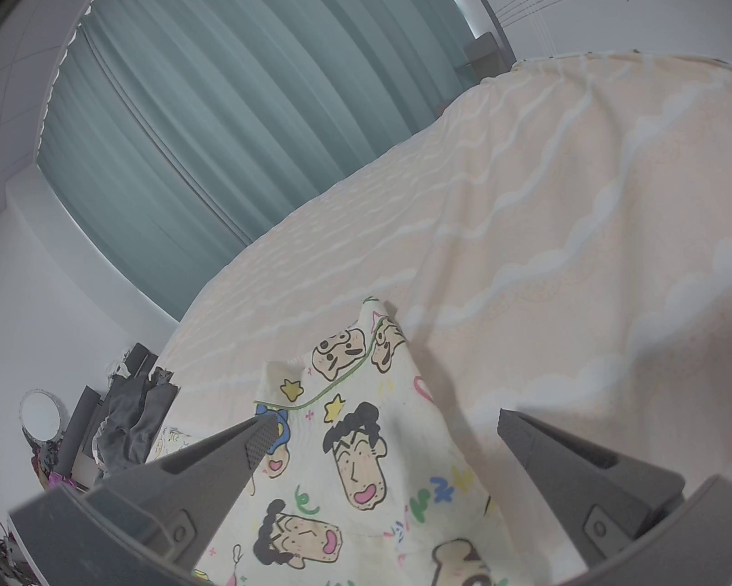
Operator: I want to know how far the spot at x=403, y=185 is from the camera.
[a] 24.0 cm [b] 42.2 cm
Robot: [b] 42.2 cm
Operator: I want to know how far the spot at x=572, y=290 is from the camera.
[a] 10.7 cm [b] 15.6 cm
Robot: [a] 10.7 cm
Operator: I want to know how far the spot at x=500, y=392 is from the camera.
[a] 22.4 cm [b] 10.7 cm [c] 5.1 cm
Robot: [b] 10.7 cm
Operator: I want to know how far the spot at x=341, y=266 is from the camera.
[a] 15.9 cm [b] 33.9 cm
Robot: [b] 33.9 cm
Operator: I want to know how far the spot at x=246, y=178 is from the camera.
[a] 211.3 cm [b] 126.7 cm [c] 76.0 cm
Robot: [b] 126.7 cm
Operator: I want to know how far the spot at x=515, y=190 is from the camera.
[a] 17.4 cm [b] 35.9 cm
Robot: [a] 17.4 cm
